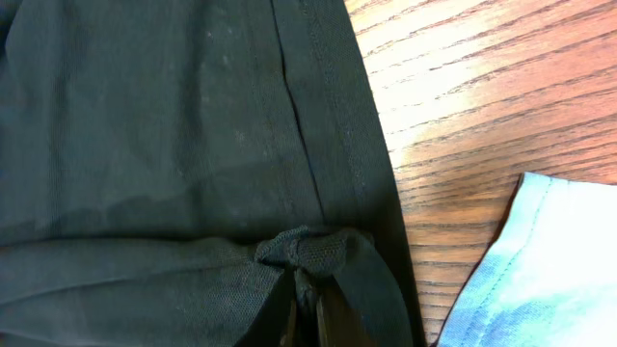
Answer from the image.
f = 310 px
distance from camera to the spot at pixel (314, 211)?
around 15.8 centimetres
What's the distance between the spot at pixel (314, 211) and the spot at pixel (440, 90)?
around 8.1 centimetres
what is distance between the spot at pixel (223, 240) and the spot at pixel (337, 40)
around 12.2 centimetres
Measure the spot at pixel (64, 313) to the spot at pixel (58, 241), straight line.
around 5.0 centimetres
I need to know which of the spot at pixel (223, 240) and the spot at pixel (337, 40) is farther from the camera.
the spot at pixel (223, 240)
